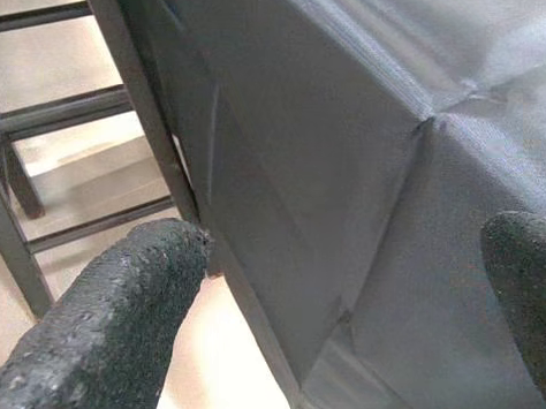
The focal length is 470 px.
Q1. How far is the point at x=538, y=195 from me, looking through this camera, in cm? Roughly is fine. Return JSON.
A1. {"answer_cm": 13}

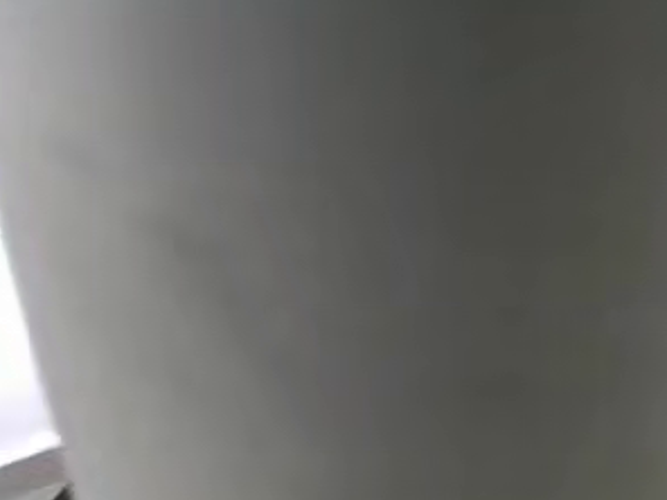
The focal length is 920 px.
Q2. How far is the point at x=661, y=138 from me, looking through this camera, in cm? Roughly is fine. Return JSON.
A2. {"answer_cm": 4}

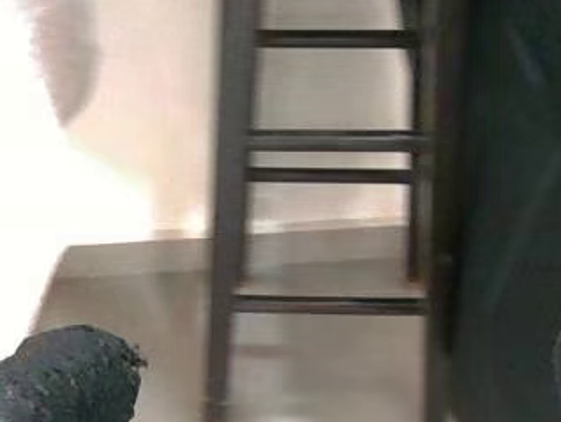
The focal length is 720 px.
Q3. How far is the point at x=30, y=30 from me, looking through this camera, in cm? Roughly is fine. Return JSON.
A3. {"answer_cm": 38}

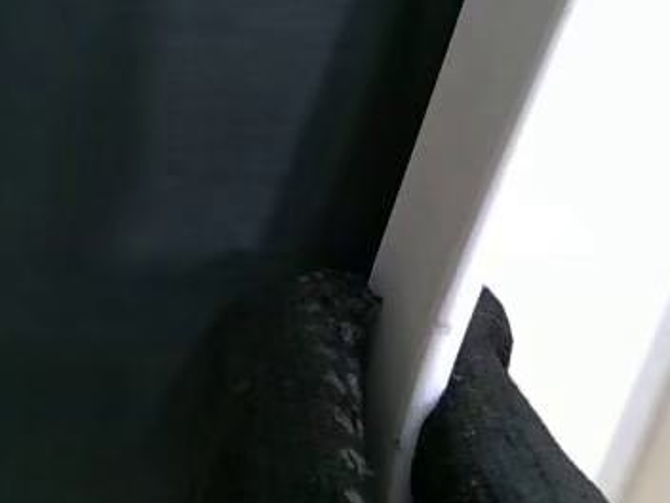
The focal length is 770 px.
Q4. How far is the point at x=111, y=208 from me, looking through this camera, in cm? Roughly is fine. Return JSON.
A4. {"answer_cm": 9}

